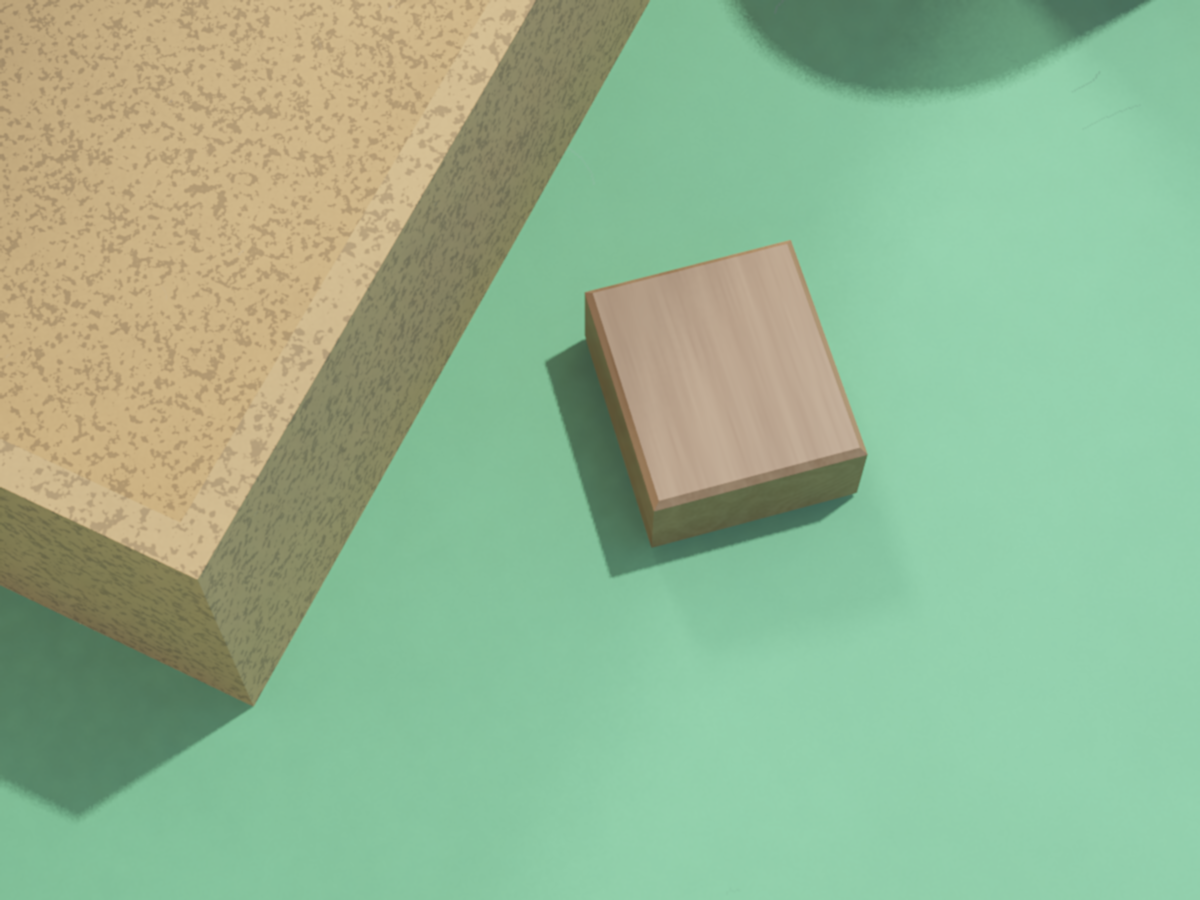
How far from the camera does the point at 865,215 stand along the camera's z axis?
1.706ft

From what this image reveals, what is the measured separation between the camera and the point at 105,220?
1.689 ft

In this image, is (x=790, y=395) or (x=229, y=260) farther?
(x=229, y=260)

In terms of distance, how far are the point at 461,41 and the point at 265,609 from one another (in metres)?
0.149

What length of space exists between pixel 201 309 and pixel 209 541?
10.9cm

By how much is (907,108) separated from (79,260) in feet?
0.608

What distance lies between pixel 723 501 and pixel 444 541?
0.194ft

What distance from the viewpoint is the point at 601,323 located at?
0.483m

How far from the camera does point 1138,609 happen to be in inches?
19.08

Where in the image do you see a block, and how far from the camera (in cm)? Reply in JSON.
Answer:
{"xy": [723, 393], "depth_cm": 47.7}

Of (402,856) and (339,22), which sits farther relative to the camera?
(339,22)

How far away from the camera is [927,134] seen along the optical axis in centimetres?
52.8

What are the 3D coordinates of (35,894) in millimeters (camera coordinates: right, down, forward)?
(-110, 86, 460)

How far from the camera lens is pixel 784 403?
477 mm

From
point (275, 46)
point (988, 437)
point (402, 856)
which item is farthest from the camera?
point (275, 46)

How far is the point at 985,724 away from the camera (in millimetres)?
475

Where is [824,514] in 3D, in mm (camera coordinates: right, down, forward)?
(47, 13, 492)

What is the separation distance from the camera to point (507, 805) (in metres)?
0.468
